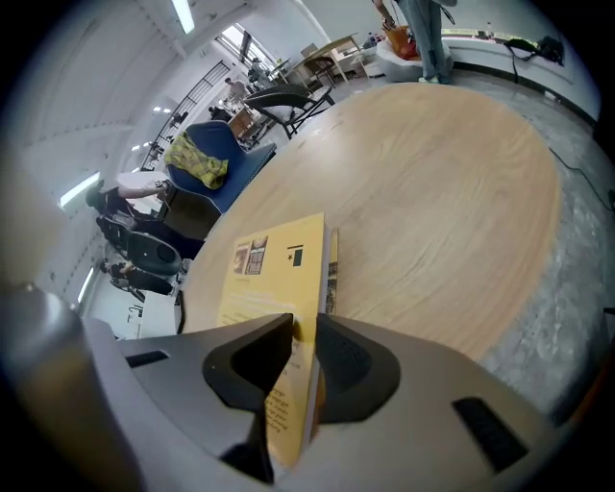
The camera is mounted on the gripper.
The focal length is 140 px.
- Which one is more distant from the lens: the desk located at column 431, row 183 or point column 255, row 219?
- point column 255, row 219
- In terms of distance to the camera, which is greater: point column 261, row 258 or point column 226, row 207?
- point column 226, row 207
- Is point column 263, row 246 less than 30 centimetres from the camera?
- yes
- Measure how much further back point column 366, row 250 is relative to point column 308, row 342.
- 2.7 centimetres
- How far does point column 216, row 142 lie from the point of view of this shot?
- 64.9 centimetres
